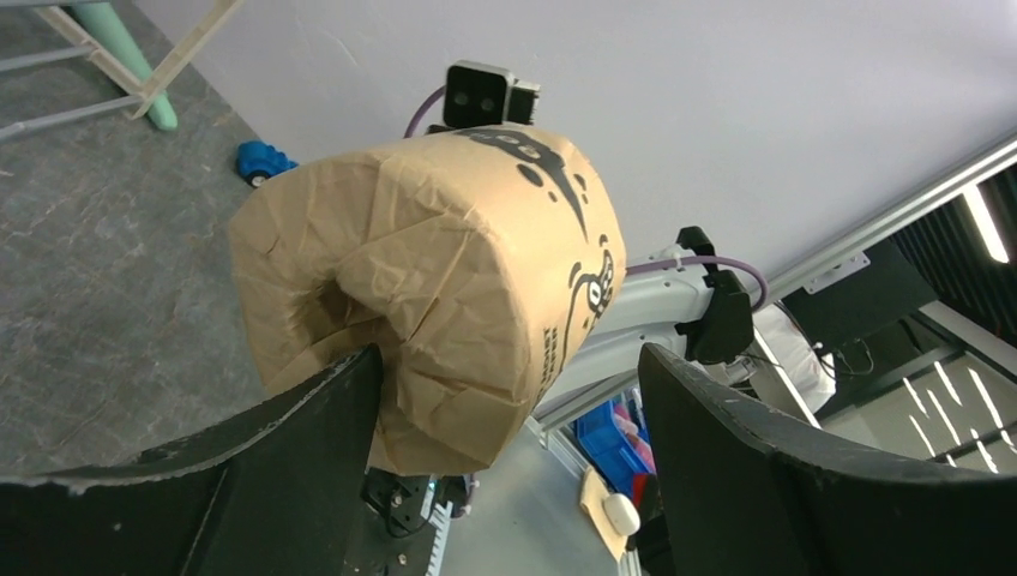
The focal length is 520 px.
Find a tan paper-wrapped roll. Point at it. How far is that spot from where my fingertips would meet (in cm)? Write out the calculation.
Where the fingertips would meet: at (509, 354), depth ≈ 14.9 cm
Tan paper-wrapped roll: at (428, 246), depth ≈ 12.5 cm
Forward = object depth - fingertip depth = 12.5 - 14.9 = -2.4 cm
Right of the fingertips ≈ -1.9 cm
Down from the fingertips ≈ -2.9 cm
Total distance = √(forward² + right² + down²) = √((-2.4)² + (-1.9)² + (-2.9)²) = 4.2 cm
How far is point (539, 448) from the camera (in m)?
0.882
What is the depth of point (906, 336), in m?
4.828
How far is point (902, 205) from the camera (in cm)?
75.5
